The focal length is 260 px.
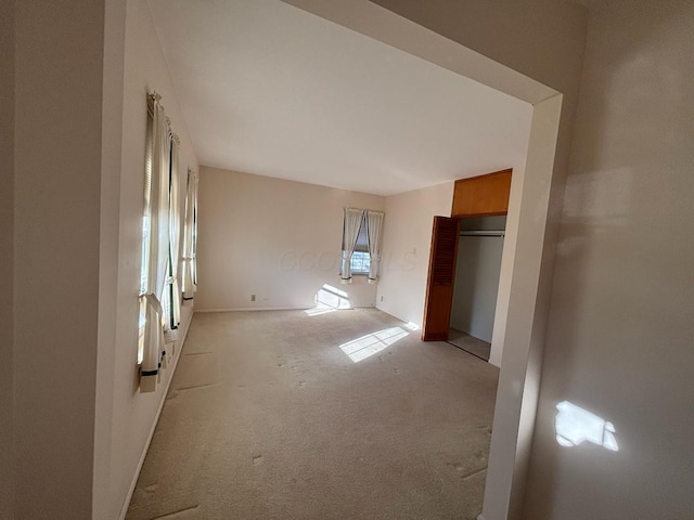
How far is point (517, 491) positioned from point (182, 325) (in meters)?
3.39

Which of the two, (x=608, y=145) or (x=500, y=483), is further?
(x=500, y=483)

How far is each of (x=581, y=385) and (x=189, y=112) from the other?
11.1ft

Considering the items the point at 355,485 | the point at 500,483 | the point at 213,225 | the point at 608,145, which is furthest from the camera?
the point at 213,225

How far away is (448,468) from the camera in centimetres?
167

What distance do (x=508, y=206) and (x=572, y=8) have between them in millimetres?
2417

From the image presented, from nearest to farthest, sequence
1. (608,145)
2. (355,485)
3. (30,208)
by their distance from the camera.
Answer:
(30,208)
(608,145)
(355,485)

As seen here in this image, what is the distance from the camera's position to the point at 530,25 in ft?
3.29

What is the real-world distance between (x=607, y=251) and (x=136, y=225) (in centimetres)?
205

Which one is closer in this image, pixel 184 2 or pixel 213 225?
pixel 184 2

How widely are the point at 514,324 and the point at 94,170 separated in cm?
167

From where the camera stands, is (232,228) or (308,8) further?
(232,228)

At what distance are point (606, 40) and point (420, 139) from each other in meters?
1.56

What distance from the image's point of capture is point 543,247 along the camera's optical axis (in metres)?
1.11

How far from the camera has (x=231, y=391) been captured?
2320 mm

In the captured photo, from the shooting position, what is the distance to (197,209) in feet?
13.9

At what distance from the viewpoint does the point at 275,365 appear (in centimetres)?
286

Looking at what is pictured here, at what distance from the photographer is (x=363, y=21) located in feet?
2.71

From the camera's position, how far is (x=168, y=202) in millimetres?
1665

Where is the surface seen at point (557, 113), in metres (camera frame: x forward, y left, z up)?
(1.09, -0.89, 0.62)

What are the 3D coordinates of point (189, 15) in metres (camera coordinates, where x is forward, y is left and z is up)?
(1.32, 0.81, 1.26)

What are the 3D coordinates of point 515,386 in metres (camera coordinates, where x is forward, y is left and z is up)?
(1.17, -0.77, -0.58)

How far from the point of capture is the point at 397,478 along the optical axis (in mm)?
1564
